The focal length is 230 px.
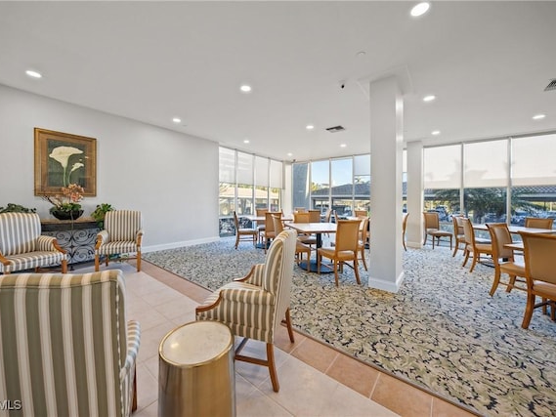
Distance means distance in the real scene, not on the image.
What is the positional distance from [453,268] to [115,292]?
5.34 metres

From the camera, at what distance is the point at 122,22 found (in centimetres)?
213

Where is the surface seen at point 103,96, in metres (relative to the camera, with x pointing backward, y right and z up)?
(-3.61, -2.92, 1.87)

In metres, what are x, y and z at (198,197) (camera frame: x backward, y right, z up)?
(-6.08, -2.19, 0.29)

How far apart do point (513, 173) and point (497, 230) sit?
3.65 meters

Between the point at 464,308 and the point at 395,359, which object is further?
the point at 464,308

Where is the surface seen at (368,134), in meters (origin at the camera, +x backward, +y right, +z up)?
(-5.82, 2.27, 1.87)

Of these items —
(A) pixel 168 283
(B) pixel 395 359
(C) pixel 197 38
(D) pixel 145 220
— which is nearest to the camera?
(B) pixel 395 359

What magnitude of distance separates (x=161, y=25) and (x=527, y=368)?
431cm

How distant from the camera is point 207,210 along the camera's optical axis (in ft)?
20.8

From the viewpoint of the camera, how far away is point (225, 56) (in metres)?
2.64

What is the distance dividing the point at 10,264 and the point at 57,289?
10.2ft

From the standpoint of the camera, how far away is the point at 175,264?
165 inches

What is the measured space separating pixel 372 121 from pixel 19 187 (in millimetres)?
5523

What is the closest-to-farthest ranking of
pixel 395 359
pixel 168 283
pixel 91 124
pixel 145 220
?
pixel 395 359, pixel 168 283, pixel 91 124, pixel 145 220

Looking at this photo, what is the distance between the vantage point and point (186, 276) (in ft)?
11.6

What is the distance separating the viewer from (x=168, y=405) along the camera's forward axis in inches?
40.5

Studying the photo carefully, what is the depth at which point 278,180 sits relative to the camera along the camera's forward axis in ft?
30.4

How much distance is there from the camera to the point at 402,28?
7.49 ft

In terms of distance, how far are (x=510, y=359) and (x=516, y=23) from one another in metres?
3.02

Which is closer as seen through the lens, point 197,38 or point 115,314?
point 115,314

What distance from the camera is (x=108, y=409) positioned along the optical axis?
818mm
